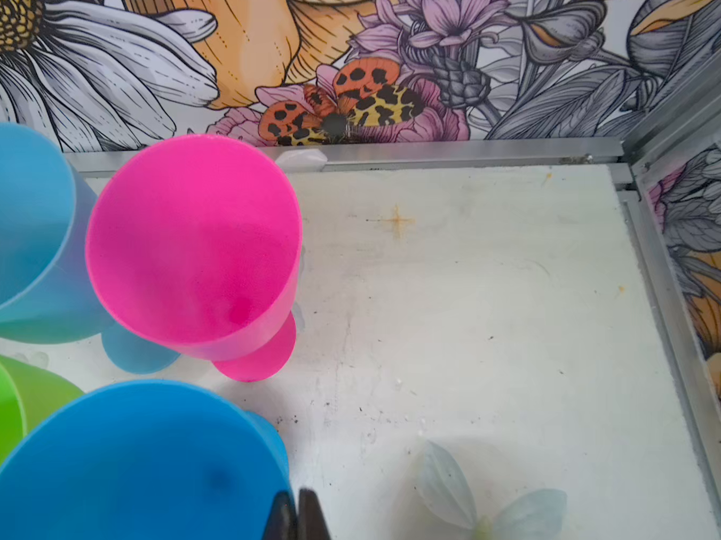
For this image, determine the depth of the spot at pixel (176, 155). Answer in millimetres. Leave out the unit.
145
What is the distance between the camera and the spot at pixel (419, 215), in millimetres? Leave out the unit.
344
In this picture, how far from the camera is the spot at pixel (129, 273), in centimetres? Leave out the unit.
13.8
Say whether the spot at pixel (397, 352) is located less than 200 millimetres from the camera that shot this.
no
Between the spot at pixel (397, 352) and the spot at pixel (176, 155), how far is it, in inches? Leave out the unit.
8.4
